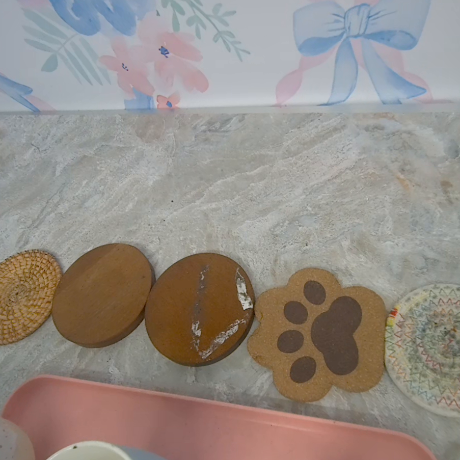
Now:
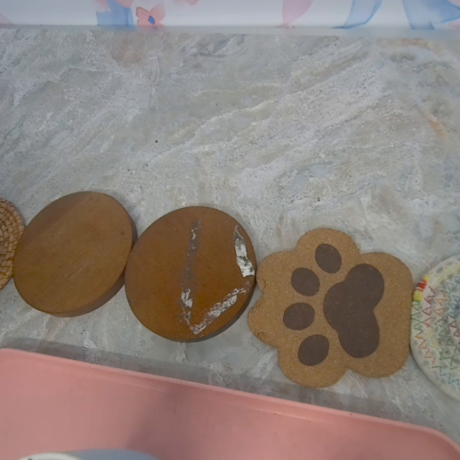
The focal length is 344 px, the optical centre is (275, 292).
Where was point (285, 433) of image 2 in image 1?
[279, 442]
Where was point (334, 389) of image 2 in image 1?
[321, 403]
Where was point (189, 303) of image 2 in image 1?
[198, 333]
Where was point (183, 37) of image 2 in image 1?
[195, 117]
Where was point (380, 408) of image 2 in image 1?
[361, 418]
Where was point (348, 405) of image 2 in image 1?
[333, 416]
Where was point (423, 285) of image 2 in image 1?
[394, 312]
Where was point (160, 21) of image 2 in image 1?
[176, 104]
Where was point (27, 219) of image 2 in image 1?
[64, 268]
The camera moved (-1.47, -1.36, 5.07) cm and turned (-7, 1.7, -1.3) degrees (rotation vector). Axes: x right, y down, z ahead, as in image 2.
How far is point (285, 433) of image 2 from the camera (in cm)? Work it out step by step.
In image 1: (279, 442)
Lens distortion: small, but non-square pixels can throw off triangulation
Depth by eye ≈ 24.3 cm
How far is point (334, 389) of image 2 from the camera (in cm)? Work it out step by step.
In image 1: (321, 403)
Lens distortion: small, but non-square pixels can throw off triangulation
Depth by eye ≈ 25.3 cm
